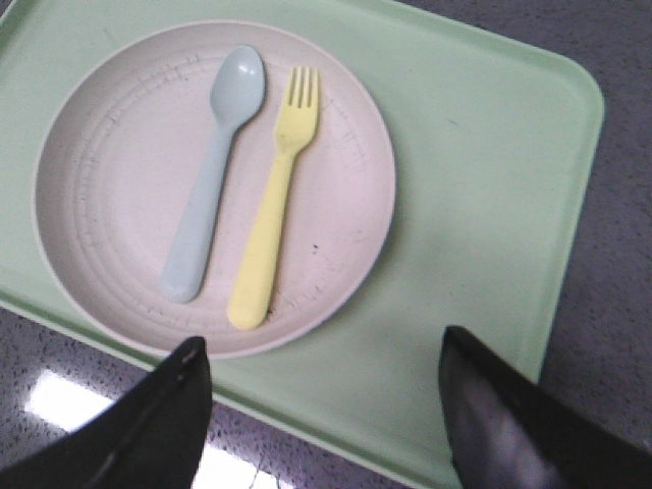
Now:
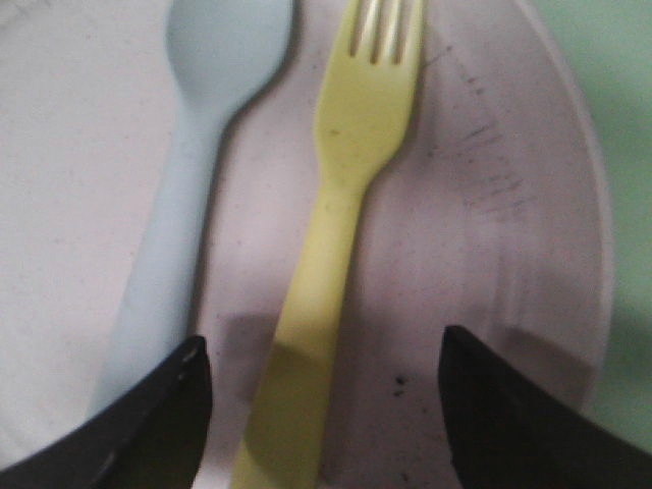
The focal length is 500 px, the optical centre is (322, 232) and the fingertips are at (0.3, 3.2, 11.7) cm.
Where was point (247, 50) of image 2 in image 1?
[244, 102]
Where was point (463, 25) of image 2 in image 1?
[336, 91]
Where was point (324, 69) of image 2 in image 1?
[278, 110]
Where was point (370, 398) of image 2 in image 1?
[301, 255]
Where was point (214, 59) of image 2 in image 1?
[230, 105]
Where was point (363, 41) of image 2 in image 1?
[294, 99]
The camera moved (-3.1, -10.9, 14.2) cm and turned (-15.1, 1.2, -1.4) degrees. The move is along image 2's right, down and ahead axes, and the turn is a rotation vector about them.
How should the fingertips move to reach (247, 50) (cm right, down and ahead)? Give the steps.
Match in image 1: (244, 102)
Lens distortion: small
Corrected for the turn = (244, 102) rotated by (15.1, -1.2, 1.4) degrees = (229, -56)
Parallax in y = -56 - 50 = -106 px
Pixels from centre = -56 - 232 = -288 px
Depth = (focal length × move down - pixels from centre × move ahead) / parallax = (500 × (-10.9) - (-288) × 14.2) / (-106) = (-5450 - (-4089.6)) / (-106) = -1360.4 / (-106) = 12.8 cm
Right of the camera = (x - centre x) × depth / focal length = (247 - 322) × 12.8 / 500 = -1.9 cm
Down from the camera = (y - centre y) × depth / focal length = (50 - 232) × 12.8 / 500 = -4.7 cm
From the fingertips = (right, down, depth) - fingertips = (-1.9, -4.7, 12.8) - (0.3, 3.2, 11.7) = (-2.2, -7.9, 1.1) cm
Would closing now pinch that exact spot? no
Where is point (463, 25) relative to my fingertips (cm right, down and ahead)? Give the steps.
Match in image 1: (336, 91)
Lens distortion: small
Corrected for the turn = (336, 91) rotated by (15.1, -1.2, 1.4) degrees = (332, -66)
Parallax in x = 332 - 463 = -131 px
Pixels from centre = 332 - 322 = 10 px
Depth = (focal length × move right - pixels from centre × move ahead) / parallax = (500 × (-3.1) - 10 × 14.2) / (-131) = (-1550 - 142) / (-131) = -1692 / (-131) = 12.9 cm
Right of the camera = (x - centre x) × depth / focal length = (463 - 322) × 12.9 / 500 = 3.6 cm
Down from the camera = (y - centre y) × depth / focal length = (25 - 232) × 12.9 / 500 = -5.3 cm
From the fingertips = (right, down, depth) - fingertips = (3.6, -5.3, 12.9) - (0.3, 3.2, 11.7) = (3.3, -8.5, 1.2) cm
Would closing now pinch that exact spot? no
